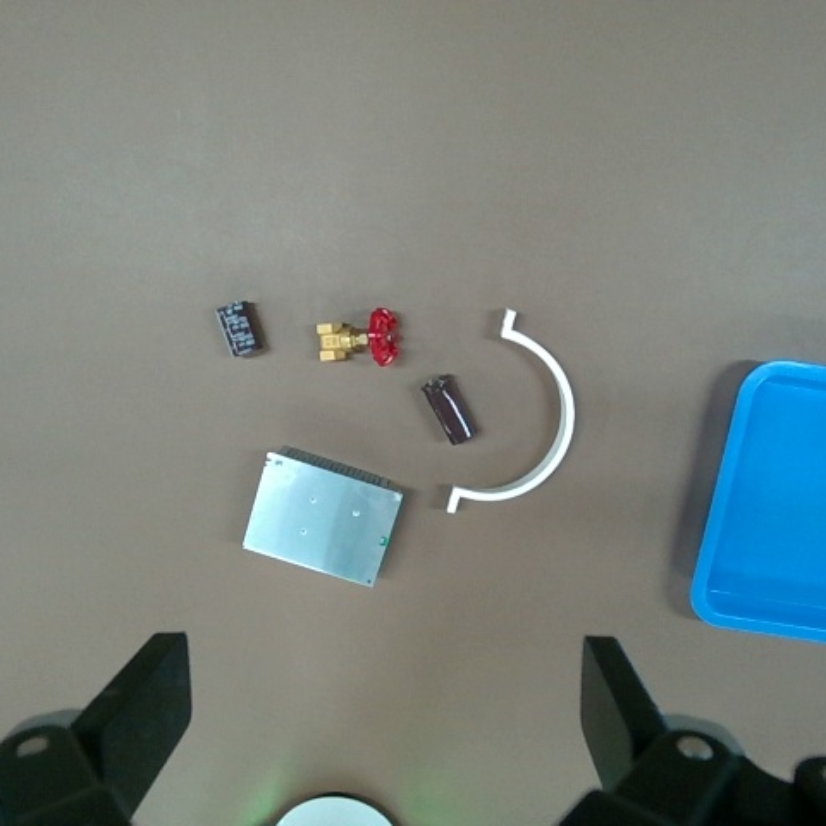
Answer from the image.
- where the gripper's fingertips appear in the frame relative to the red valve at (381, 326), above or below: below
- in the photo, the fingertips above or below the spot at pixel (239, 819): above
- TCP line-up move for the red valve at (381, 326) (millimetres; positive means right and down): (-31, -107)
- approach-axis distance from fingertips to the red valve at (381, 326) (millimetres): 435
